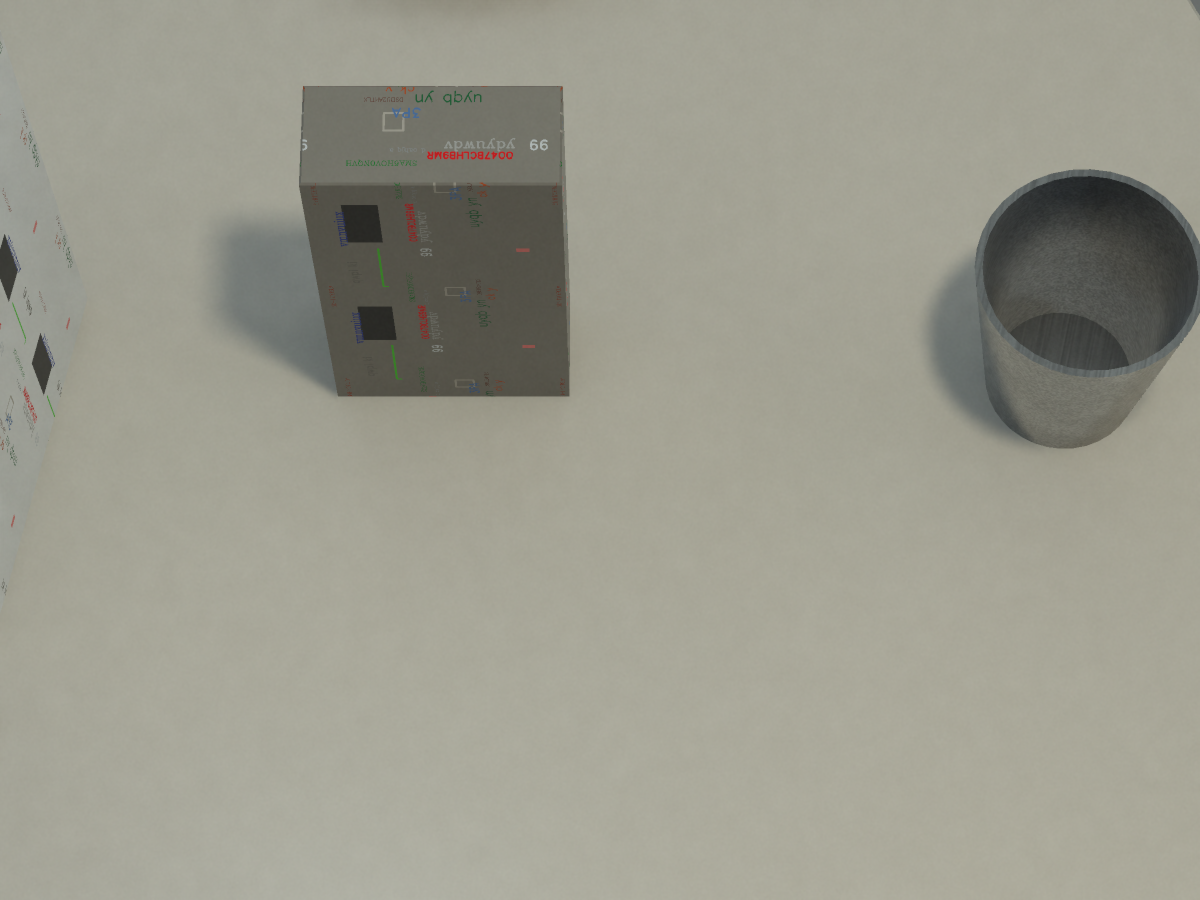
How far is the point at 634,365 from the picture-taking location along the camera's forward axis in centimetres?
144.9

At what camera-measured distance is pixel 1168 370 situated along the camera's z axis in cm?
144.6

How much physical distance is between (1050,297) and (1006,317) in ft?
0.07

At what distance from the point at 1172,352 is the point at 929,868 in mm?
217

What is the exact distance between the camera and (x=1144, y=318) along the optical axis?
55.80 inches

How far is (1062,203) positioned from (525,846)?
323 millimetres

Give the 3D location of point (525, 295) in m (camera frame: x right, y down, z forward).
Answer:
(-0.028, -0.059, 1.355)

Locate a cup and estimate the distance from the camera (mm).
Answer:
(1081, 302), 1443 mm

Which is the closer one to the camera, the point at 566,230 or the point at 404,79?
the point at 566,230

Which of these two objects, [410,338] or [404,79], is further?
[404,79]

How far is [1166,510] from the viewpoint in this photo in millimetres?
1423

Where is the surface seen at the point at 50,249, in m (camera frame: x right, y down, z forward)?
(-0.213, -0.078, 1.385)

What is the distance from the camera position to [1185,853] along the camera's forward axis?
136.8cm

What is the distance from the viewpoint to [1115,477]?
1428 mm

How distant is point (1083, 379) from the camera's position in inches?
52.74

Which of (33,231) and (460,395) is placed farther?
(460,395)

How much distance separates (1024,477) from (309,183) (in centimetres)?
33.3

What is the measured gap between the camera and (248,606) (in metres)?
1.41
